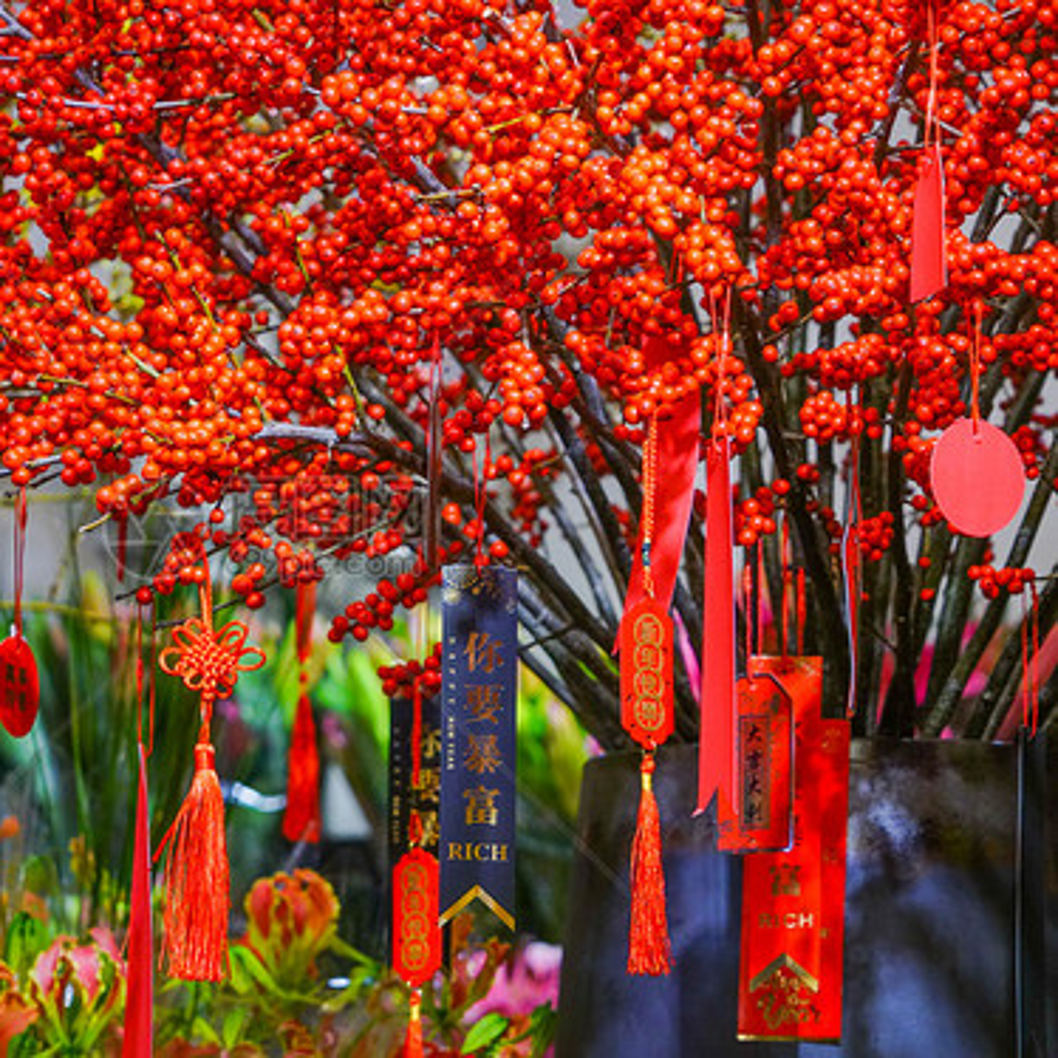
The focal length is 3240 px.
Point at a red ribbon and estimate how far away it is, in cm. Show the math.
Pixel: (717, 637)
Endpoints: (719, 439), (719, 810)
Size in the image = 810 - 439 = 371 px
Actual size ≈ 14.9 cm
Depth = focal length × actual size / size in the image = 3240 × 14.9 / 371 = 130.1 cm
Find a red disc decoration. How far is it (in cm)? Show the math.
Pixel: (646, 671)
Endpoints: (646, 601), (649, 748)
Size in the image = √((649 - 646)² + (748 - 601)²) = 147 px
Actual size ≈ 6.0 cm
Depth = focal length × actual size / size in the image = 3240 × 6.0 / 147 = 132.2 cm
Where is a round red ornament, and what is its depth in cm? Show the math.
Pixel: (977, 476)
Endpoints: (968, 420), (985, 536)
Size in the image = √((985 - 968)² + (536 - 420)²) = 117 px
Actual size ≈ 4.7 cm
Depth = focal length × actual size / size in the image = 3240 × 4.7 / 117 = 130.2 cm
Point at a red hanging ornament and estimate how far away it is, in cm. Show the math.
Pixel: (646, 731)
Endpoints: (646, 974), (652, 420)
Size in the image = √((652 - 646)² + (974 - 420)²) = 554 px
Actual size ≈ 22.6 cm
Depth = focal length × actual size / size in the image = 3240 × 22.6 / 554 = 132.2 cm
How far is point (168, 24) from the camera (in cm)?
136.4
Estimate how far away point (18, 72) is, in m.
1.376
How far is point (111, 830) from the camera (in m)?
1.668
